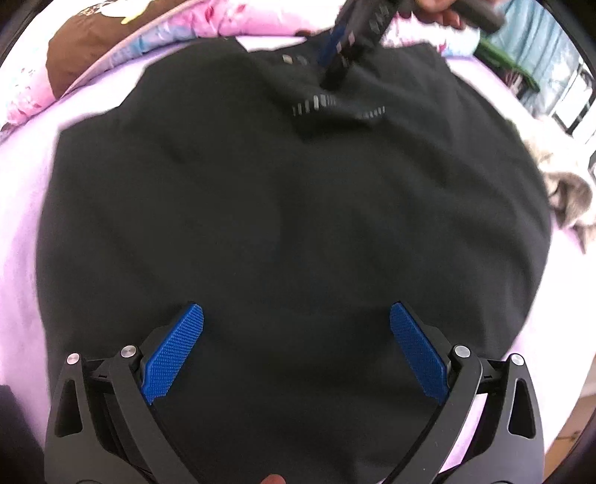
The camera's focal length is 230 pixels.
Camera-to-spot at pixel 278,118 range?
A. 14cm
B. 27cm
A. 14cm
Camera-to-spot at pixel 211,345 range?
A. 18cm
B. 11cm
B. 11cm
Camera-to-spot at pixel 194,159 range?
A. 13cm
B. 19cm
A. 13cm
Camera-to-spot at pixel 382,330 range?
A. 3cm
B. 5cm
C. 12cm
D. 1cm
C. 12cm
